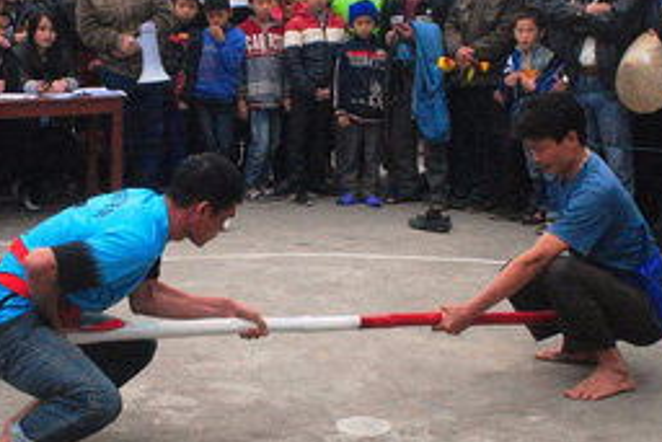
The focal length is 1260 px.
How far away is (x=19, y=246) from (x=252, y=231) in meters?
4.26

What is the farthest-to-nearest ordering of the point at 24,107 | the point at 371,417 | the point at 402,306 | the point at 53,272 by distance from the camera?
the point at 24,107
the point at 402,306
the point at 371,417
the point at 53,272

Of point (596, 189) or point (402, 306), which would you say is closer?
point (596, 189)

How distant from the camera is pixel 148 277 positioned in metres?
4.24

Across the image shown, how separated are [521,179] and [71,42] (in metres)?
3.37

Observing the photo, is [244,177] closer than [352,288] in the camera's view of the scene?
No

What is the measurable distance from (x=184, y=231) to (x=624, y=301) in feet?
6.79

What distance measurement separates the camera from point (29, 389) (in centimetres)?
391

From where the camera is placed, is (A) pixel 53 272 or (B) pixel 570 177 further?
(B) pixel 570 177

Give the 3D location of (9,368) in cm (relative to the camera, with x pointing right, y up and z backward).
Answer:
(-101, -46, -393)

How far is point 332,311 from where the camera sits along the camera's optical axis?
6.26m

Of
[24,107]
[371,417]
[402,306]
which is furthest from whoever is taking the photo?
[24,107]

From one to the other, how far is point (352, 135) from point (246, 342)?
382 centimetres

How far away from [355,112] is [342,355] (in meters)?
3.87

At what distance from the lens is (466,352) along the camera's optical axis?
5.74m

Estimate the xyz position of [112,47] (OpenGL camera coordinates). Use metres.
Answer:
(-1.53, 1.21, -8.71)

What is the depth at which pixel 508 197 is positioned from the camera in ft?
29.3

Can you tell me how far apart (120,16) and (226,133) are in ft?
4.04

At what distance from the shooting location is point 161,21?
29.0ft

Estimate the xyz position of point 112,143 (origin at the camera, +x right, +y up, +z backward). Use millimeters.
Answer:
(-1542, 547, -8820)

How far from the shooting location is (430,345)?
5821mm

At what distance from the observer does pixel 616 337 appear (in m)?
5.33

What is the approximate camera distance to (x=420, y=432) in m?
4.69
